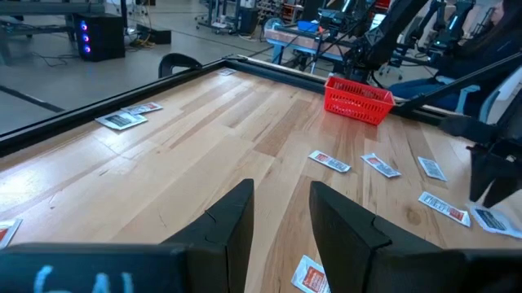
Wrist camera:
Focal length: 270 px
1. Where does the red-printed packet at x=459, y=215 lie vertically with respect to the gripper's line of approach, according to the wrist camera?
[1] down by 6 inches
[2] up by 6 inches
1
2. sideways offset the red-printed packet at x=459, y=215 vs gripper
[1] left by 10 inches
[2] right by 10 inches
2
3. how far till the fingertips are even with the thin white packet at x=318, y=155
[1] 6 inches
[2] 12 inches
2
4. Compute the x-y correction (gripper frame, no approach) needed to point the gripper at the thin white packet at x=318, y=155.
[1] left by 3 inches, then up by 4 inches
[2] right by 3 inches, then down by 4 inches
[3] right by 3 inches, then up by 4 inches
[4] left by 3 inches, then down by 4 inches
2
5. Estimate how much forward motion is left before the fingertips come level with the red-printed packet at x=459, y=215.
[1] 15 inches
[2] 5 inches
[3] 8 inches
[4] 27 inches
3
